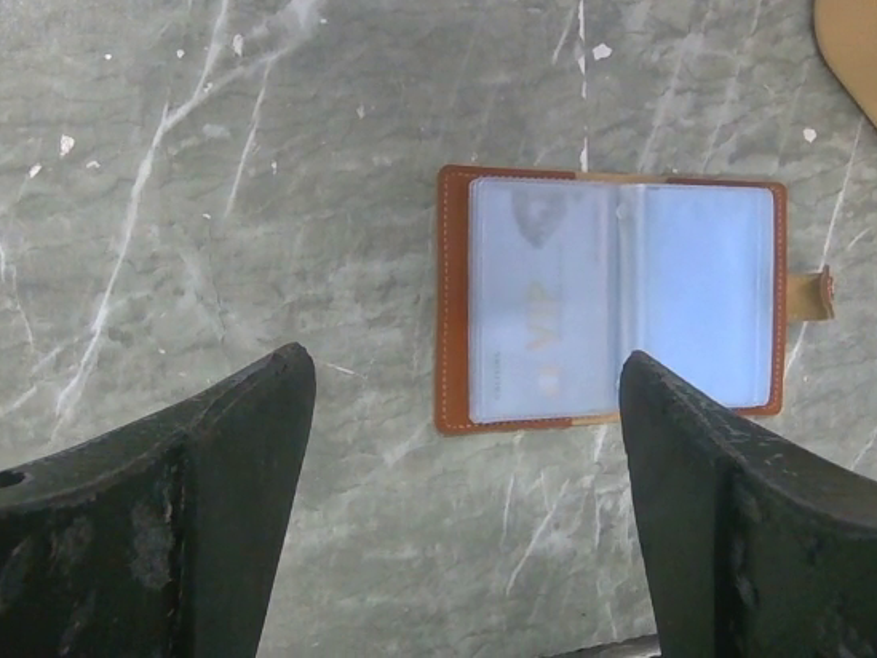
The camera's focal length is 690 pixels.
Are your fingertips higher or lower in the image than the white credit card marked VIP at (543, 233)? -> lower
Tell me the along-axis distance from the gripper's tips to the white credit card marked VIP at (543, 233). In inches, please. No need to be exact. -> 4 inches
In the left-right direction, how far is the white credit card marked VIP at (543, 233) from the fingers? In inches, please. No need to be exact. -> right by 1 inch
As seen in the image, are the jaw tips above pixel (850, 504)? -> yes
